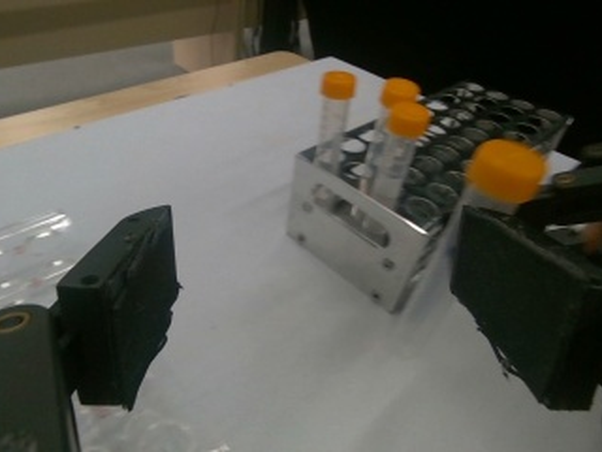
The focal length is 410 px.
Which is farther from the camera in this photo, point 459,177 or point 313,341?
point 459,177

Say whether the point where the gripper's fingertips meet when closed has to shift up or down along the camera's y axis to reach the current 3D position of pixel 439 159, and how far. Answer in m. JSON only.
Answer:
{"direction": "up", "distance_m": 0.048}

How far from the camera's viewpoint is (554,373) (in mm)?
73

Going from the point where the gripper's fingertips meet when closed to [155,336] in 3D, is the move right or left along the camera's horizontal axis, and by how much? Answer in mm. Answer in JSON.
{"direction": "left", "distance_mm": 31}

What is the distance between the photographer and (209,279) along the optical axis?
280 mm

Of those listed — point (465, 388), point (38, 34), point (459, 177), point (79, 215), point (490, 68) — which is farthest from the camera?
point (38, 34)

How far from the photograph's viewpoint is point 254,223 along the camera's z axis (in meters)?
0.330

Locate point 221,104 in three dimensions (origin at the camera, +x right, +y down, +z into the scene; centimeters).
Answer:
(-9.5, -14.4, 47.8)

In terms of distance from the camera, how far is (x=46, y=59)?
4.377 feet

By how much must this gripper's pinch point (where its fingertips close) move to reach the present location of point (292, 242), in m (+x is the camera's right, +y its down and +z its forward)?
(-0.009, 0.010, 0.207)

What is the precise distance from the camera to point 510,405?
24.0 centimetres

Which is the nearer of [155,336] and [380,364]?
[155,336]

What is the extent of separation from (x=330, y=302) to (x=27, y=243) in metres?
0.210

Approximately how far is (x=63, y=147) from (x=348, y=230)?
0.288m

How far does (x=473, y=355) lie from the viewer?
26.3 cm

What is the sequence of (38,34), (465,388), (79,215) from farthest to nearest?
1. (38,34)
2. (79,215)
3. (465,388)

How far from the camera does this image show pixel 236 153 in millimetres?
403

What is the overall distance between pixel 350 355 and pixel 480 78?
1017 mm

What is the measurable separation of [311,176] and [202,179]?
0.131 m

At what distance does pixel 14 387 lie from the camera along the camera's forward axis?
49mm

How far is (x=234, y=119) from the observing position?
456 millimetres

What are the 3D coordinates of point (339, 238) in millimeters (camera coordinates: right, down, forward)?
(26, 8, 283)

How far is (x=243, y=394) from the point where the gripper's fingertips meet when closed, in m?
0.147

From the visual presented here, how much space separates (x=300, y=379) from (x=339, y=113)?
0.525 feet

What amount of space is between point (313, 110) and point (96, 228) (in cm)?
29.2

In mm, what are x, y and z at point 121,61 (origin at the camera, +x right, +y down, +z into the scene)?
(-1005, -922, 2213)
